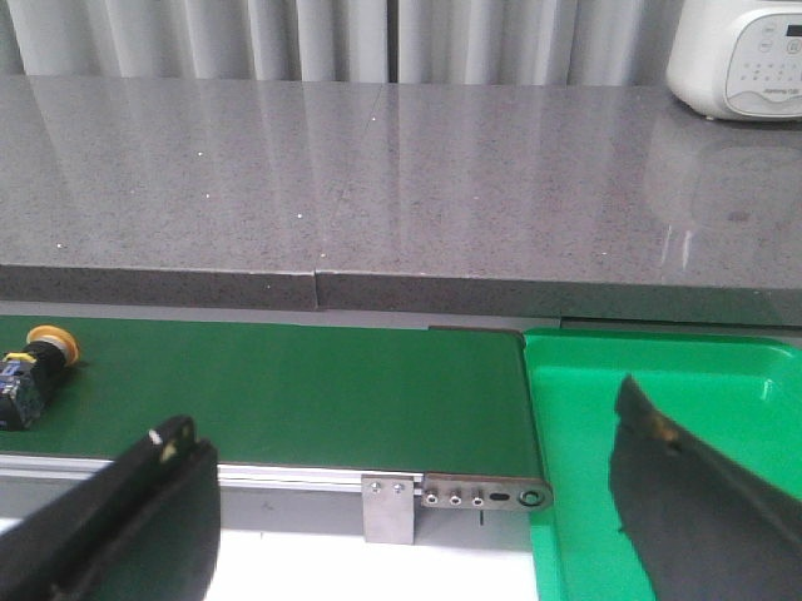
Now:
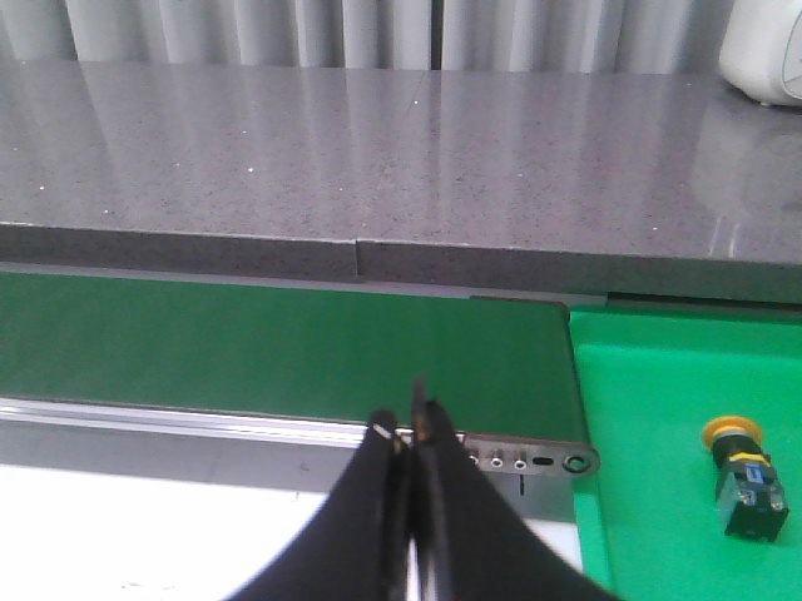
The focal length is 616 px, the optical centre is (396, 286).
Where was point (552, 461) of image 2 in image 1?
[508, 496]
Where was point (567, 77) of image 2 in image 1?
[521, 90]
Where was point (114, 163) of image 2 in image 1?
[66, 191]
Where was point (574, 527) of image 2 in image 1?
[531, 555]
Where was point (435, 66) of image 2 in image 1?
[392, 79]
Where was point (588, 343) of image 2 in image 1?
[543, 365]
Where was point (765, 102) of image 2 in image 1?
[710, 116]
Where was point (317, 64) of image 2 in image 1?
[274, 77]
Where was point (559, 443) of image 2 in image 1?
[514, 479]
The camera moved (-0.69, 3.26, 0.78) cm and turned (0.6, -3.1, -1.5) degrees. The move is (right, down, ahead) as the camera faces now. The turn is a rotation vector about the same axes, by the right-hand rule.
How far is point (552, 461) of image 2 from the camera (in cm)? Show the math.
Same point in image 1: (508, 496)
Lens distortion: small
With the camera's turn undone = (508, 496) rotated by (-0.6, 3.1, 1.5) degrees = (538, 509)
Disparity in y = 509 - 461 = 48 px
Pixels from centre = 509 - 286 = 223 px
Depth = (focal length × move down - pixels from centre × move ahead) / disparity = (616 × 3.26 - 223 × 0.78) / 48 = (2008.16 - 173.94) / 48 = 1834.22 / 48 = 38.2 cm
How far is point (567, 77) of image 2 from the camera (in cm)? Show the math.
Same point in image 1: (521, 90)
Lens distortion: small
With the camera's turn undone = (521, 90) rotated by (-0.6, 3.1, 1.5) degrees = (561, 98)
Disparity in y = 98 - 77 = 21 px
Pixels from centre = 98 - 286 = -188 px
Depth = (focal length × move down - pixels from centre × move ahead) / disparity = (616 × 3.26 - (-188) × 0.78) / 21 = (2008.16 - (-146.64)) / 21 = 2154.8 / 21 = 102.6 cm
